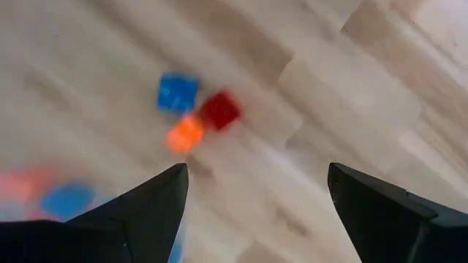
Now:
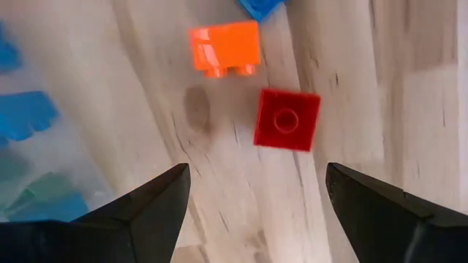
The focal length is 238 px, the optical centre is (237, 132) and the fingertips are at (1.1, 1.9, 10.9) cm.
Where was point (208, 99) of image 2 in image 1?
[197, 161]
